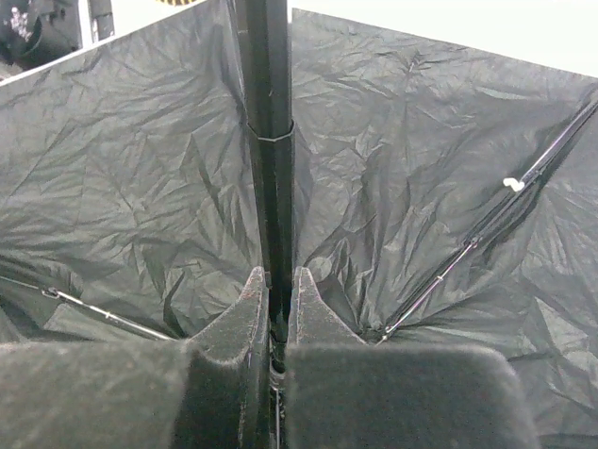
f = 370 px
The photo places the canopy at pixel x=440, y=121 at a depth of 44 cm.
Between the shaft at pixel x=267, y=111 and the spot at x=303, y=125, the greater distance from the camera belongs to the spot at x=303, y=125.
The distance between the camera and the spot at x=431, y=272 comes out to 36 cm.
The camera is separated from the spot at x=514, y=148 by 42 cm.
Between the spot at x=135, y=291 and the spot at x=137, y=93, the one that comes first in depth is the spot at x=135, y=291.
